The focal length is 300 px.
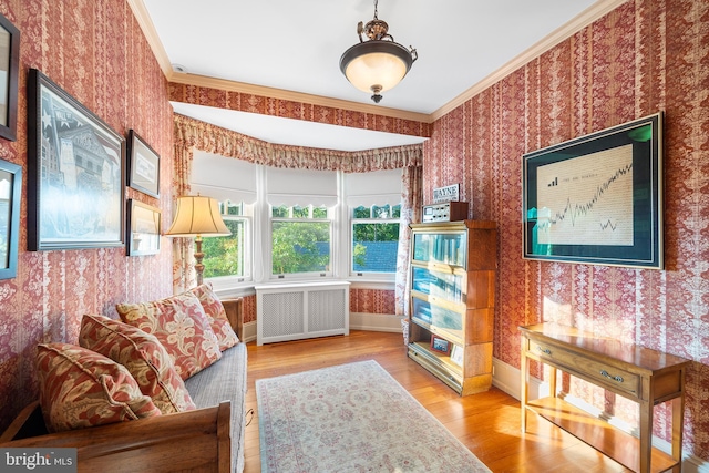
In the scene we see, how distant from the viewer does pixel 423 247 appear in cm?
313

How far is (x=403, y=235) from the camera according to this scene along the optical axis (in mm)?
3945

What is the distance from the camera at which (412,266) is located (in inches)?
130

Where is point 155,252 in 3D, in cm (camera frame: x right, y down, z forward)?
(-149, 12, 224)

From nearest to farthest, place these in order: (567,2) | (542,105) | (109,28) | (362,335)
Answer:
(109,28) → (567,2) → (542,105) → (362,335)

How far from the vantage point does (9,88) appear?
86 cm

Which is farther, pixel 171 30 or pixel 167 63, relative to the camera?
pixel 167 63

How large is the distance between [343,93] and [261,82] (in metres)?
0.79

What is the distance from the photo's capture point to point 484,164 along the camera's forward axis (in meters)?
2.82

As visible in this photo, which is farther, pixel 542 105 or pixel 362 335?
pixel 362 335

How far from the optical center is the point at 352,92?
117 inches

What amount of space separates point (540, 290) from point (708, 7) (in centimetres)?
178

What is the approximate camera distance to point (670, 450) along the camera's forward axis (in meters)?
1.57

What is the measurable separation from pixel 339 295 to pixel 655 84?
3.35 metres

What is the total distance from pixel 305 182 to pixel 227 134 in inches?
44.1

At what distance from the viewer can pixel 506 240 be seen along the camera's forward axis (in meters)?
2.58

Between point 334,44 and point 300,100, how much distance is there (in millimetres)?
884

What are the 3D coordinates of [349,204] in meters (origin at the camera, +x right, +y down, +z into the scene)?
(-0.07, -0.46, 4.29)

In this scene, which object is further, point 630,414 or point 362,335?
point 362,335

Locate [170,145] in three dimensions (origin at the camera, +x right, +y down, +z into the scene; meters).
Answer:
(-1.72, -0.85, 2.79)

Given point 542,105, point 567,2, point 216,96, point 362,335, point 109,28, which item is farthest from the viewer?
point 362,335

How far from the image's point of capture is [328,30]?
209cm

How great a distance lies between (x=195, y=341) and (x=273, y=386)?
112 cm
